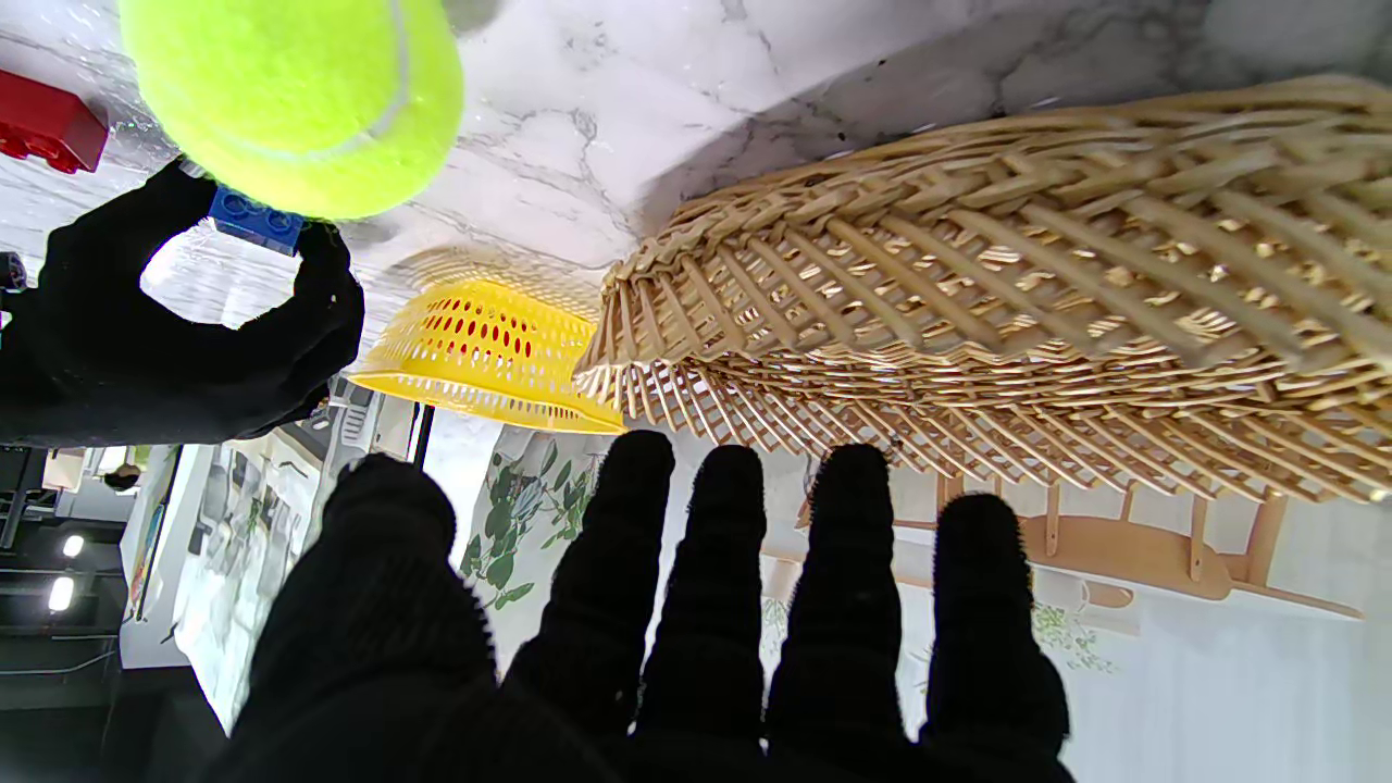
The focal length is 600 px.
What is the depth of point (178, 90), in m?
0.11
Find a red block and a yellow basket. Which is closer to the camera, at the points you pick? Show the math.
Red block: at (50, 126), depth ≈ 22.1 cm
Yellow basket: at (475, 351), depth ≈ 33.4 cm
Comparison: 22.1 < 33.4
Answer: red block
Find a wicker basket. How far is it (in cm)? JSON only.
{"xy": [1060, 295], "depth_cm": 11.6}
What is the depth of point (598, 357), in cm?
21.3
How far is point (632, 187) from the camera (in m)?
0.22
